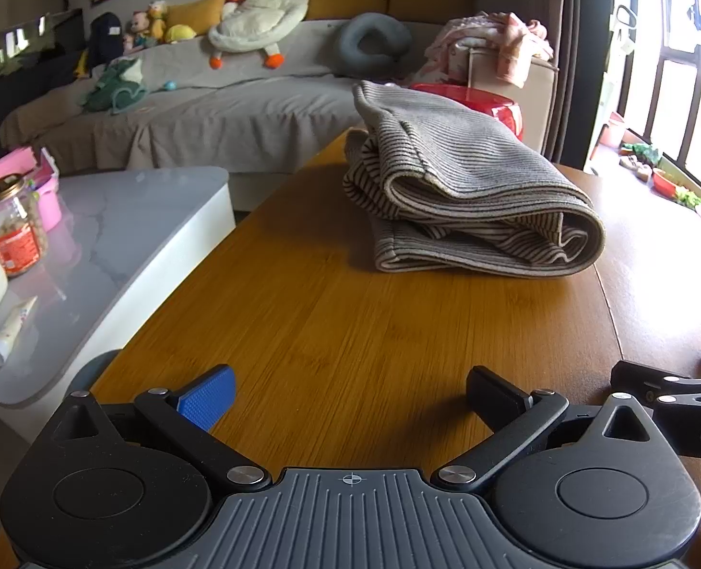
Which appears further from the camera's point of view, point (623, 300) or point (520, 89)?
point (520, 89)

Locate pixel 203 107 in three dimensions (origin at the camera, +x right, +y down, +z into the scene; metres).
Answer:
(-0.504, -0.606, 1.053)

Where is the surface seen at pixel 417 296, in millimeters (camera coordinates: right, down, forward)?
(38, 7, 203)

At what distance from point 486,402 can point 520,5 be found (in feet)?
4.940

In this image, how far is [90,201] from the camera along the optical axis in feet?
1.947

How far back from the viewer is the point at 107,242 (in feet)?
1.542

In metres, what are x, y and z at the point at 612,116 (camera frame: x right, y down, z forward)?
(2.636, -1.689, 2.596)

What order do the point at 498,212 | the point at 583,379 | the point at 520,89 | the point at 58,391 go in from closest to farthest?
the point at 583,379
the point at 498,212
the point at 58,391
the point at 520,89

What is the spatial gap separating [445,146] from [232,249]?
0.162 metres

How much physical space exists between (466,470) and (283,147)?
3.517 feet

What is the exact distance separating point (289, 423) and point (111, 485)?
96 mm

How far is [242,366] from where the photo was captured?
16.5cm

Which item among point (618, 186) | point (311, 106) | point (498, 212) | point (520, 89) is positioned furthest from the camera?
point (311, 106)

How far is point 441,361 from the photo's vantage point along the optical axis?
16.8cm

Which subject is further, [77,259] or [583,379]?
[77,259]

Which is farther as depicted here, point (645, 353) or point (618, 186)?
point (618, 186)

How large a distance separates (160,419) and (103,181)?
2.759 feet

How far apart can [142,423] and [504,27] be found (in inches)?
40.78

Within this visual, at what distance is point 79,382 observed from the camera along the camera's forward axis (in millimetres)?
157

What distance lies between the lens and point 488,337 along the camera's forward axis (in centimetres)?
17.8

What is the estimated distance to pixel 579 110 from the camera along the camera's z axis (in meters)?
1.120

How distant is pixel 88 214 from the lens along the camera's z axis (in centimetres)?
54.8

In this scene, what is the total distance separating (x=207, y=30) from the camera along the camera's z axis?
4.628 feet
